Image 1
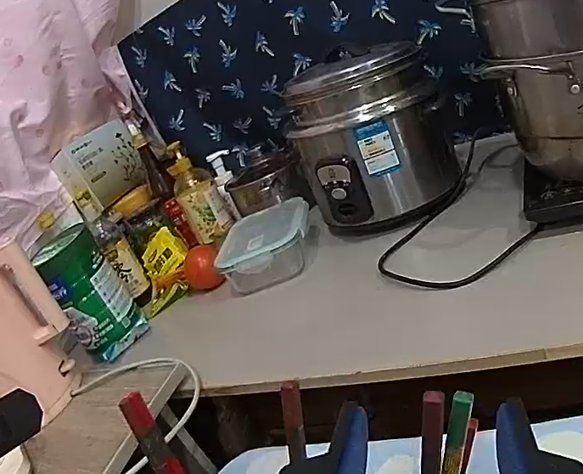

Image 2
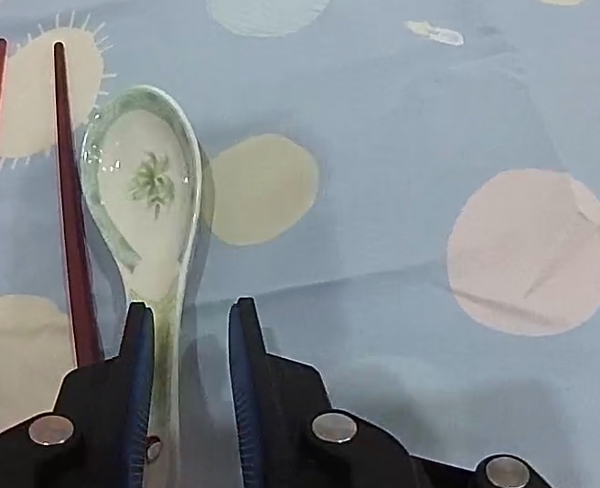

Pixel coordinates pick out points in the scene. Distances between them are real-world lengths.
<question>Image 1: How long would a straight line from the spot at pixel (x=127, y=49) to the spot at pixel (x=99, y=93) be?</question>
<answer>12.6cm</answer>
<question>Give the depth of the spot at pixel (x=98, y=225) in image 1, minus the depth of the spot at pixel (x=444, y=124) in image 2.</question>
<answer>79.9cm</answer>
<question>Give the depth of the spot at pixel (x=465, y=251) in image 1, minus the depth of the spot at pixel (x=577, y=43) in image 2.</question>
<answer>48.0cm</answer>
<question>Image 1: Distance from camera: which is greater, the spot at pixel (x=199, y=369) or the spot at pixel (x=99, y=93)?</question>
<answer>the spot at pixel (x=99, y=93)</answer>
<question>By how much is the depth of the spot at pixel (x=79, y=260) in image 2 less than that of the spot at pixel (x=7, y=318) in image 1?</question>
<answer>51.1cm</answer>
